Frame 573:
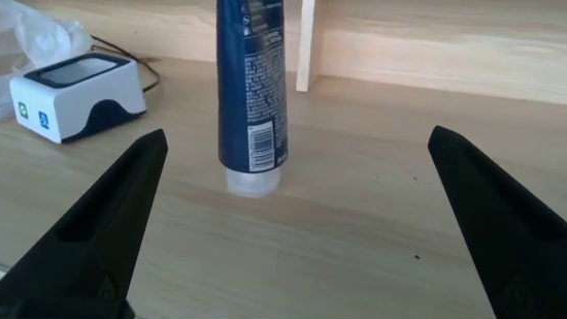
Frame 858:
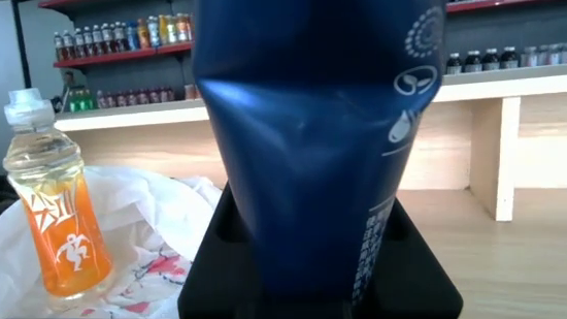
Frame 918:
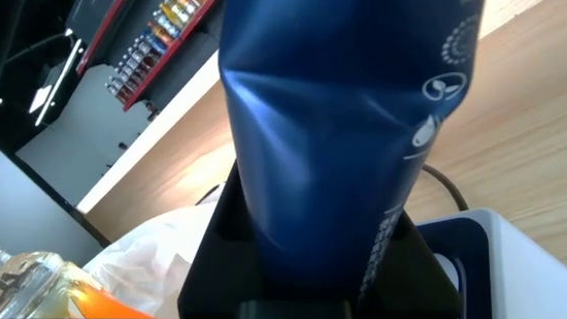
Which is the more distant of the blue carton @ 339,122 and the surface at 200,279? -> surface at 200,279
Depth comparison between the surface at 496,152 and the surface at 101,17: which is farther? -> surface at 101,17
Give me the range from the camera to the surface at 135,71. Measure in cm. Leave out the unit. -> 222.6
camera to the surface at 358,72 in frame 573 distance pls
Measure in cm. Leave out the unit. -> 53.7
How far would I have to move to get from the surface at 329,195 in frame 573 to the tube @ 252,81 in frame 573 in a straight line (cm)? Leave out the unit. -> 11.9
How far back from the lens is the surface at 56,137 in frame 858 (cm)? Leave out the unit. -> 34.1
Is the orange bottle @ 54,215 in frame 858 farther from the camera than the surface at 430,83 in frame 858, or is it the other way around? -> orange bottle @ 54,215 in frame 858
